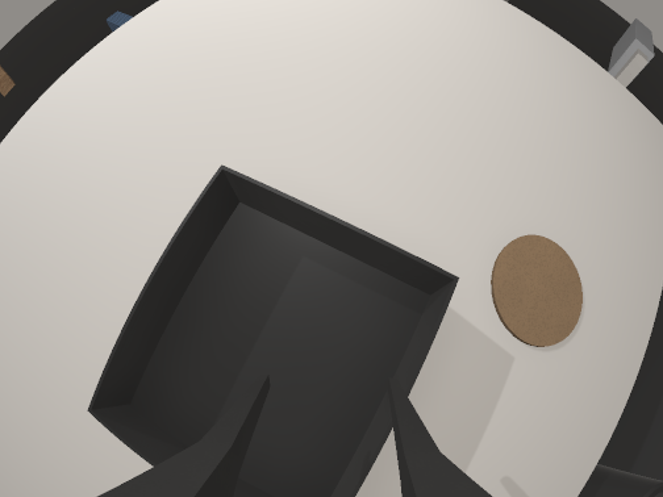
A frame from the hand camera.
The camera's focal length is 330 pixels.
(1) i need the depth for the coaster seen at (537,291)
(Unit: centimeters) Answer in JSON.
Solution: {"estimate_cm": 20.8}
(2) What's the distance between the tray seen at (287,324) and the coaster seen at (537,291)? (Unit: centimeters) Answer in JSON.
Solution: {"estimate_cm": 17.9}
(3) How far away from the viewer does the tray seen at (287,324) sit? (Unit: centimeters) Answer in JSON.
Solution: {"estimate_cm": 20.3}
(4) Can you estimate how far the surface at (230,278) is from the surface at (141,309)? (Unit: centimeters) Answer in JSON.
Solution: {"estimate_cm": 6.4}
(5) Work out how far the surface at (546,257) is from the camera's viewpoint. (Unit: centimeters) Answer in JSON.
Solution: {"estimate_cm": 21.6}
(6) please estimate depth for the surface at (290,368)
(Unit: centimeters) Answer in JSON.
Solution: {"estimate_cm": 19.4}
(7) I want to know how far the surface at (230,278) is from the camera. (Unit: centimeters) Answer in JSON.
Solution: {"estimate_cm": 21.2}
